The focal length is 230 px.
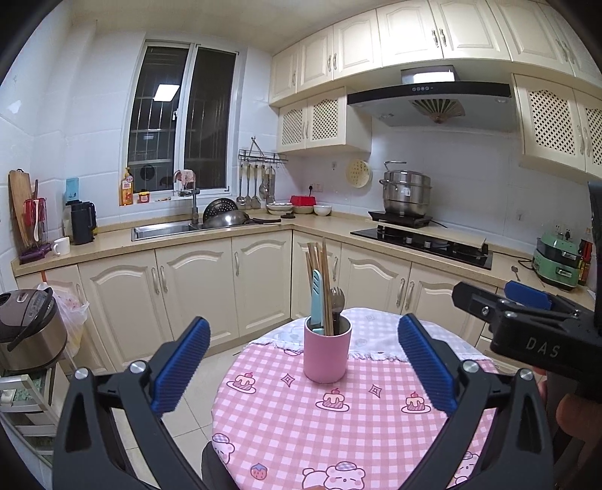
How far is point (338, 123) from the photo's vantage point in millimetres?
1383

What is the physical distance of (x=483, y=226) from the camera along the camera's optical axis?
3.583 ft

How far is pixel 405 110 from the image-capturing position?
1.098 metres

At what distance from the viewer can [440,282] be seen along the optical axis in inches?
33.29

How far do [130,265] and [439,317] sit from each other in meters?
1.430

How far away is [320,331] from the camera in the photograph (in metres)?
0.387

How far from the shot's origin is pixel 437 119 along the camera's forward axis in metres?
0.979

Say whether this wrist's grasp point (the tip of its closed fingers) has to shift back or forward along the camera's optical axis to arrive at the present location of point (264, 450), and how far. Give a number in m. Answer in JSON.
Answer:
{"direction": "forward", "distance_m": 0.099}

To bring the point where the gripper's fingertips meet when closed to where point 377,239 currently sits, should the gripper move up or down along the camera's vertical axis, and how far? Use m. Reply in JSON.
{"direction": "up", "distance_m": 0.100}

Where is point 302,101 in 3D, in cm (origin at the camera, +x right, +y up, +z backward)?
(-0.5, 120.6, -158.4)

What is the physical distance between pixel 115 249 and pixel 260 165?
4.481 ft

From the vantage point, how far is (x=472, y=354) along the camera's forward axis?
0.395m

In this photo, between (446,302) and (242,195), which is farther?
(242,195)

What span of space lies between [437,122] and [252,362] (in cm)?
140.7

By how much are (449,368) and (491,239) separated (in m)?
1.478

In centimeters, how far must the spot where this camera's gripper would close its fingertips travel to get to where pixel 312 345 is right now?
25.8

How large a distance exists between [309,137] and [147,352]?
1816 millimetres

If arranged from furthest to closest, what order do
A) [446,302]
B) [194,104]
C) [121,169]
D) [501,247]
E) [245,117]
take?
[245,117] → [194,104] → [121,169] → [501,247] → [446,302]

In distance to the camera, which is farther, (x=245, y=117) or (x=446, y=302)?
(x=245, y=117)

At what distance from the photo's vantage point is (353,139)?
55.82 inches

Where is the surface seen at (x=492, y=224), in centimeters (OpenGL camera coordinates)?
(113.8, 16.6, -104.5)

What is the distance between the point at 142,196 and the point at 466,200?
2.147 m

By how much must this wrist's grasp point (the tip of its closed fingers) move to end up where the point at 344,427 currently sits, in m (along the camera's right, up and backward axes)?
(0.063, -0.230, -0.143)

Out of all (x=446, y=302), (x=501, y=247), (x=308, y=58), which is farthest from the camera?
(x=308, y=58)

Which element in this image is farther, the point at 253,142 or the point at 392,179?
the point at 253,142

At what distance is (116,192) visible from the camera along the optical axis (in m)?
1.142

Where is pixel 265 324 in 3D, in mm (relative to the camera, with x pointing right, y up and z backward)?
(-265, -502, -1556)
